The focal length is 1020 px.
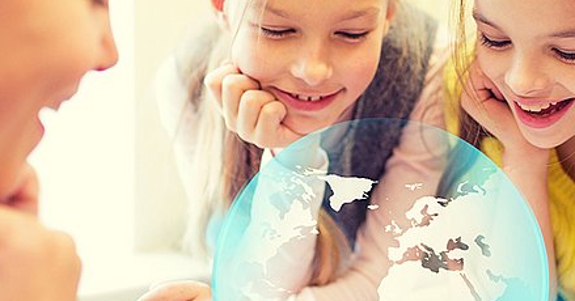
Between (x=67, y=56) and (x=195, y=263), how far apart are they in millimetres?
1722

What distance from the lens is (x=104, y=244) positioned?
2.41m

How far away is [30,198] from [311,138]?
0.35m

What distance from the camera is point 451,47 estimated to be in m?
1.41

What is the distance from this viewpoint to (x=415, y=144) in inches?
39.2

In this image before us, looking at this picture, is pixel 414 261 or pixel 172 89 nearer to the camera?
pixel 414 261

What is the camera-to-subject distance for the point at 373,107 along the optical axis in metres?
1.37

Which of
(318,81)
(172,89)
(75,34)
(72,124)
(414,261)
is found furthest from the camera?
(72,124)

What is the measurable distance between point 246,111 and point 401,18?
10.7 inches

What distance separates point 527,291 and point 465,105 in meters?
0.42

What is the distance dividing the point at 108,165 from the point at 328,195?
1.46m

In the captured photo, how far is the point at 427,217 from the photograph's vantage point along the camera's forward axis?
0.94 metres

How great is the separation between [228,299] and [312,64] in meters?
0.35

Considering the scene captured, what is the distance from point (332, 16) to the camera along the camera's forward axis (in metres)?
1.23

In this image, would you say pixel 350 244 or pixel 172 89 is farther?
pixel 172 89

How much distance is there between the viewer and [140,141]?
238 centimetres

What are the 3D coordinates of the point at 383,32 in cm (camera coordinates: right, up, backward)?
(12, 15, -131)

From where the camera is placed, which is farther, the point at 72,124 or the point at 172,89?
the point at 72,124

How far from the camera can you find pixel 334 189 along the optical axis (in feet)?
3.22

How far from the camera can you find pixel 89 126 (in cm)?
235

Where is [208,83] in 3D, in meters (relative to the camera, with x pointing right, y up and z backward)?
(-0.10, 0.09, -1.38)

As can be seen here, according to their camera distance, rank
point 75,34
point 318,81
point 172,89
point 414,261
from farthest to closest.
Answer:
point 172,89 → point 318,81 → point 414,261 → point 75,34

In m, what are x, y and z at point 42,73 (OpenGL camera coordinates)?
(-0.14, 0.04, -0.63)
